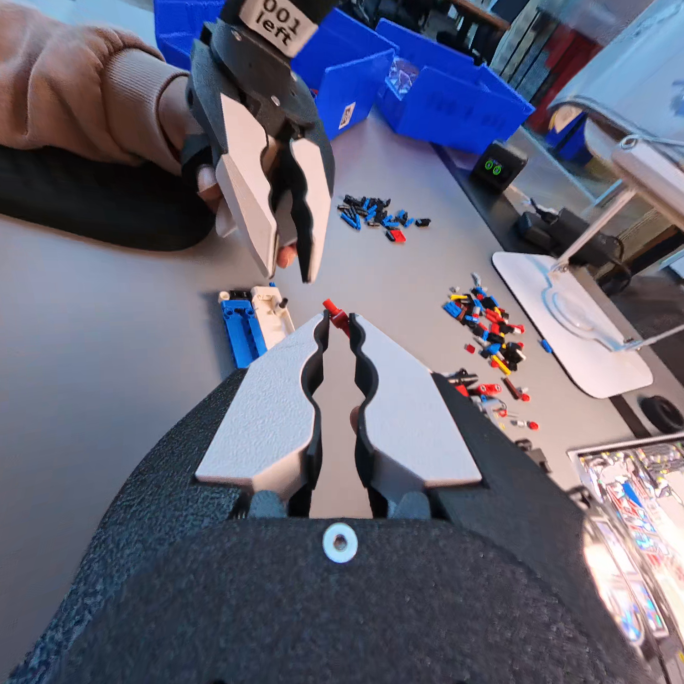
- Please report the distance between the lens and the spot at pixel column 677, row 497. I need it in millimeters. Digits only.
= 259
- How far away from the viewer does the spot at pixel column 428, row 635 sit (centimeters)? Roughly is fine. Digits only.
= 4
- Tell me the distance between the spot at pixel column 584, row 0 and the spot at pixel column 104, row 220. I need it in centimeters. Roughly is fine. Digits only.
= 577
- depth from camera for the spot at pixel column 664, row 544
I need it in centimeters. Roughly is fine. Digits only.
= 24
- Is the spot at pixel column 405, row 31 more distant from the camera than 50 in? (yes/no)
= No
